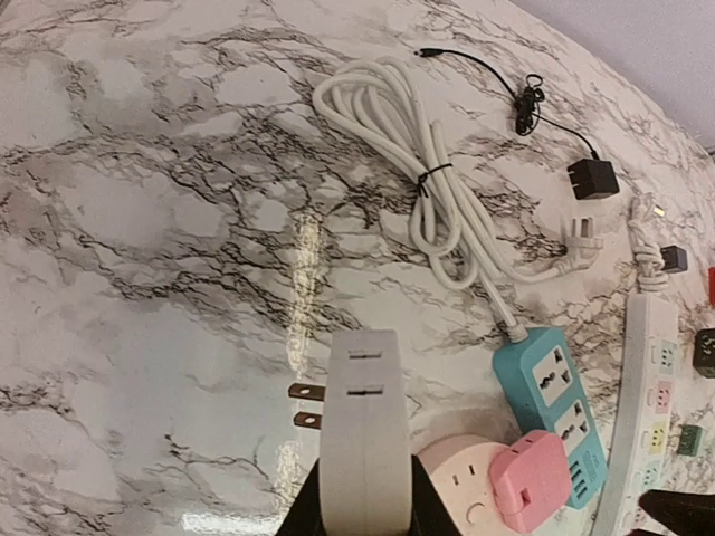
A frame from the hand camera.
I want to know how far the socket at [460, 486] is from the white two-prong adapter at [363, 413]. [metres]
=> 0.175 meters
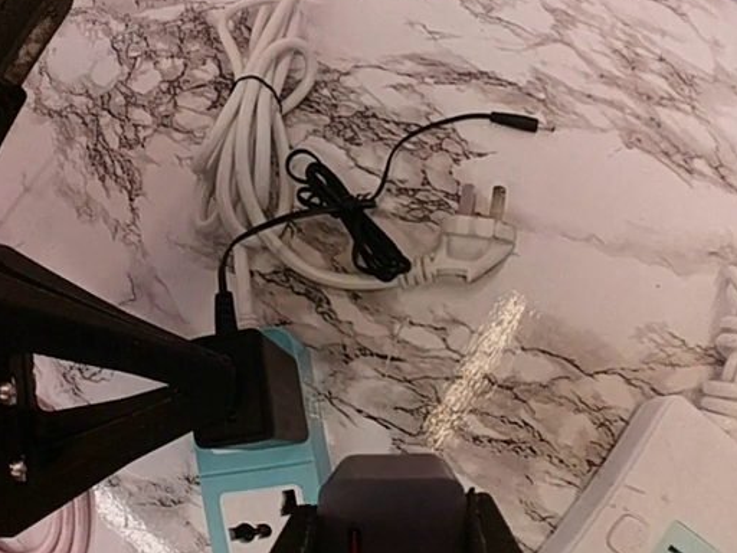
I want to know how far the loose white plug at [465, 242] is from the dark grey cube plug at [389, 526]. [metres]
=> 0.144 meters
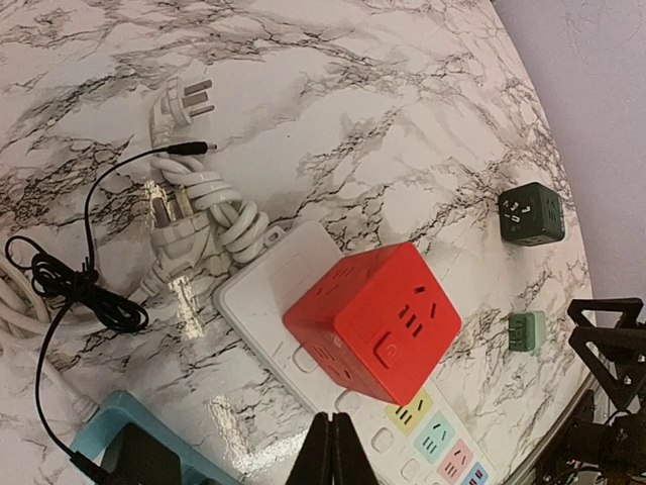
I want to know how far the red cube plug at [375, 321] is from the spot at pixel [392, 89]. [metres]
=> 0.242 meters
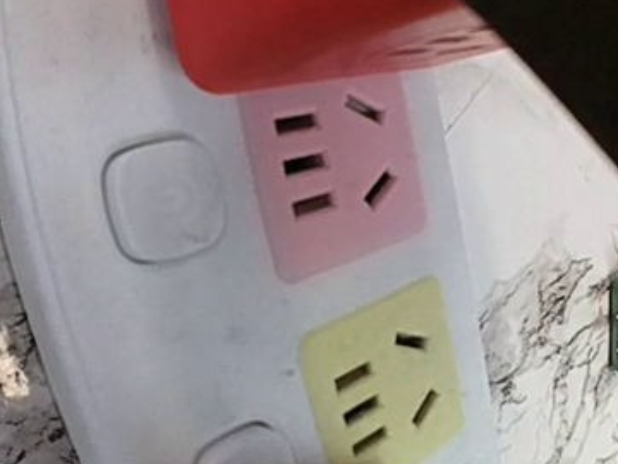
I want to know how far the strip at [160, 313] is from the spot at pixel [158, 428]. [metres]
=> 0.017 meters
